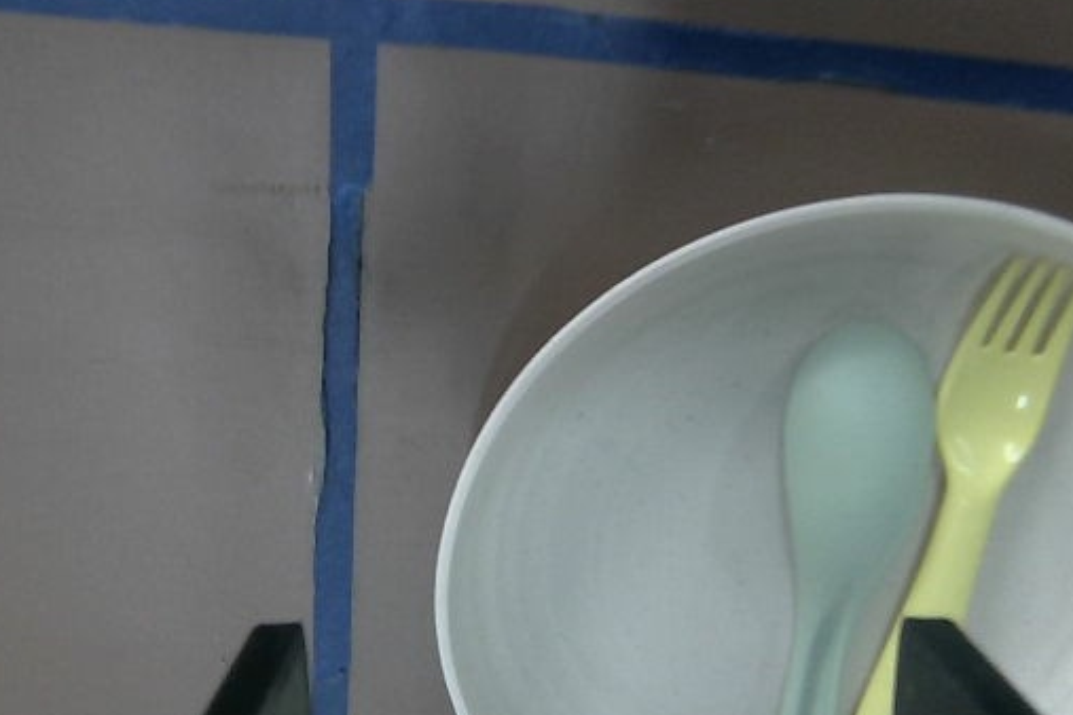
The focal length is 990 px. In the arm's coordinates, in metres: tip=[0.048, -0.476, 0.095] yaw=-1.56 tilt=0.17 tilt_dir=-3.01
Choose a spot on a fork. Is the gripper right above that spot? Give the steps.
Fork: pixel (1004, 371)
Spot straight below the gripper: (575, 425)
Offset right in the picture ≈ 0.097 m
Offset up in the picture ≈ 0.016 m
Picture right, in the arm's axes = (cos(yaw), sin(yaw)) = (cos(-1.56), sin(-1.56)) = (0.011, -1.000)
Picture up, in the arm's axes = (-sin(yaw), cos(yaw)) = (1.000, 0.011)
Move = offset right × picture right + offset up × picture up = 0.097 × (0.011, -1.000) + 0.016 × (1.000, 0.011) = (0.017, -0.097) m
Target = tip + move = (0.048, -0.476) + (0.017, -0.097) = (0.065, -0.573) m
Distance to move = √(0.017² + (-0.097)²) = 0.098 m
Lined up (within 0.02 m)? 0.098 ≥ 0.02, so no
